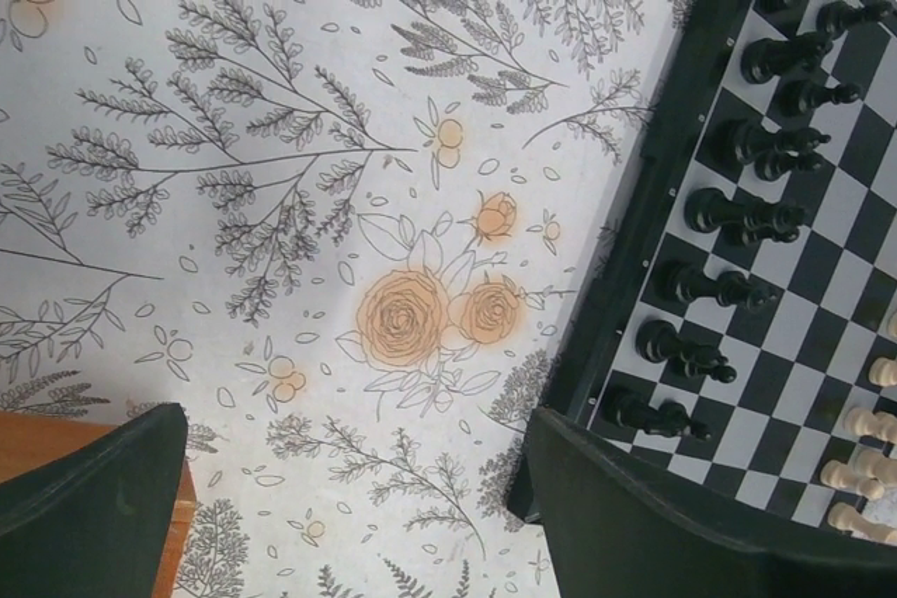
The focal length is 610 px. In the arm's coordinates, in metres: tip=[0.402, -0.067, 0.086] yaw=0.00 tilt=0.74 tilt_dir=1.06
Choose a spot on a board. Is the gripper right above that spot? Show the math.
Board: pixel (799, 347)
Spot straight below the gripper: (271, 347)
Gap right in the image: about 0.280 m
Gap up in the image: about -0.023 m
Image right, in the arm's axes = (cos(yaw), sin(yaw)) = (cos(0.00), sin(0.00)) = (1.000, 0.000)
Image up, in the arm's axes = (-sin(yaw), cos(yaw)) = (0.000, 1.000)
Move = gap right * image right + gap up * image up = 0.280 * (1.000, 0.000) + (-0.023) * (0.000, 1.000) = (0.280, -0.023) m
Goal = tip + move = (0.402, -0.067) + (0.280, -0.023) = (0.682, -0.090) m
Length of the move = sqrt(0.280^2 + (-0.023)^2) = 0.281 m
Lined up (within 0.02 m)? 0.281 >= 0.02, so no
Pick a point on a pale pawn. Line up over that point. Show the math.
Pale pawn: pixel (841, 477)
Spot straight below the gripper: (271, 347)
Gap right in the image: about 0.332 m
Gap up in the image: about -0.106 m
Image right, in the arm's axes = (cos(yaw), sin(yaw)) = (cos(0.00), sin(0.00)) = (1.000, 0.000)
Image up, in the arm's axes = (-sin(yaw), cos(yaw)) = (0.000, 1.000)
Move = gap right * image right + gap up * image up = 0.332 * (1.000, 0.000) + (-0.106) * (0.000, 1.000) = (0.332, -0.106) m
Goal = tip + move = (0.402, -0.067) + (0.332, -0.106) = (0.734, -0.173) m
Length of the move = sqrt(0.332^2 + (-0.106)^2) = 0.349 m
Lined up before moving (within 0.02 m)? 0.349 >= 0.02, so no
